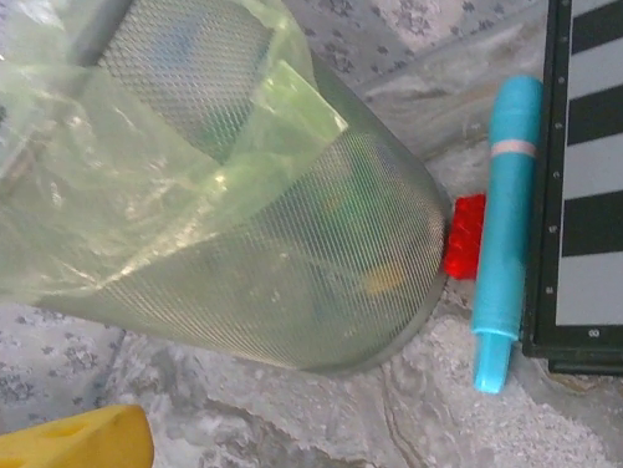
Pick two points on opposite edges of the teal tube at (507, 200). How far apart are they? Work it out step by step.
Actual size ≈ 23.2 cm
Opposite edges: (490, 393), (519, 77)
Size in pixels = √((519 - 490)² + (393 - 77)²) = 317 px
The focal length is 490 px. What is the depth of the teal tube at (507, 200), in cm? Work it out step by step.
Distance = focal length · actual size / size in pixels = 490 · 23.2 / 317 = 35.9 cm
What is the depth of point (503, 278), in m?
0.32
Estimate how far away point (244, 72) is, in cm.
22.5
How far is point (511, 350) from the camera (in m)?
0.33
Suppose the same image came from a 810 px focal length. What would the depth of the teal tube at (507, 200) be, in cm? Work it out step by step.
Distance = focal length · actual size / size in pixels = 810 · 23.2 / 317 = 59.3 cm
